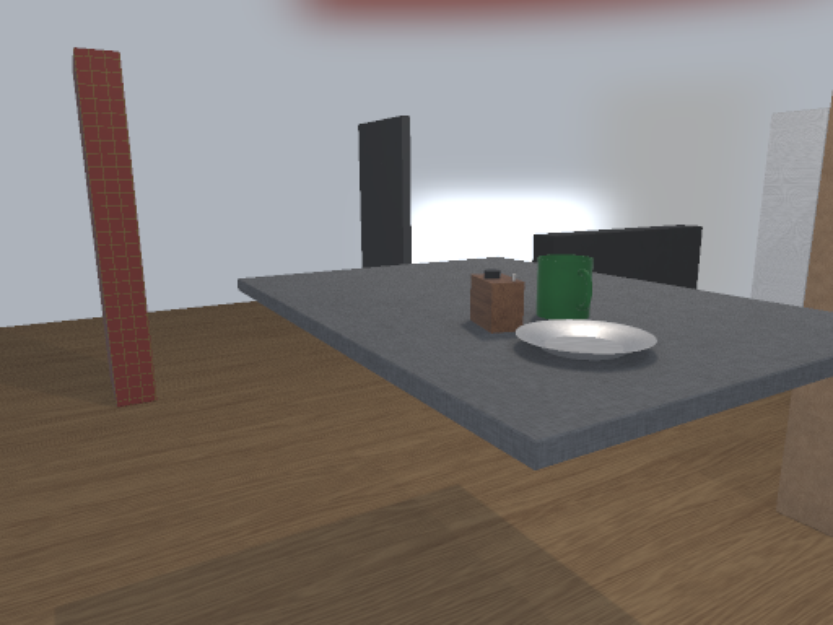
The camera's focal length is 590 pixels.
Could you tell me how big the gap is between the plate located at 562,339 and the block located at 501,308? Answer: 2.7 cm
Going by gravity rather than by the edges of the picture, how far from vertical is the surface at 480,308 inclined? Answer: 0 deg
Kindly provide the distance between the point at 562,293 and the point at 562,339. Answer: 14.4 cm
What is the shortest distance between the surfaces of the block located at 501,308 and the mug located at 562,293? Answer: 6.8 cm
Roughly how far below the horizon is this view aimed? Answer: 12 deg
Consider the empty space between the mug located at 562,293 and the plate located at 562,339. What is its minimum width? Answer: 5.5 cm
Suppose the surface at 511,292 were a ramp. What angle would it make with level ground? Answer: 89 deg
